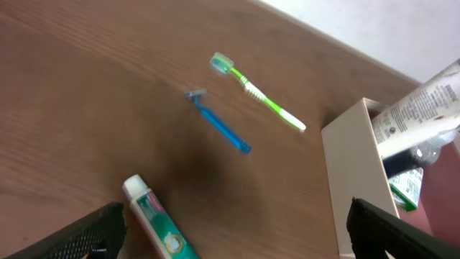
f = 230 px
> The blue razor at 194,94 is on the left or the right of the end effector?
left
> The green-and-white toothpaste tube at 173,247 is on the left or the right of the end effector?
left
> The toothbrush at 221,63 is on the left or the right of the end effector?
left
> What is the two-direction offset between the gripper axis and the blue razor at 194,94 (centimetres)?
left by 5.3; down by 2.8
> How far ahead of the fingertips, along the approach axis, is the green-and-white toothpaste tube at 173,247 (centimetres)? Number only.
7.5
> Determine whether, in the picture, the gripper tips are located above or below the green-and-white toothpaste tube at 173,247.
above
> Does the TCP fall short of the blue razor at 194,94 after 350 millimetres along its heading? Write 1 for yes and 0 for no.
0
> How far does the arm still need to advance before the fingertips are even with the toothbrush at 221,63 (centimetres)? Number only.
31.2
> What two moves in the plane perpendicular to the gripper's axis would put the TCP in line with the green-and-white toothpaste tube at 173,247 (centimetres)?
left by 5.4; down by 12.1
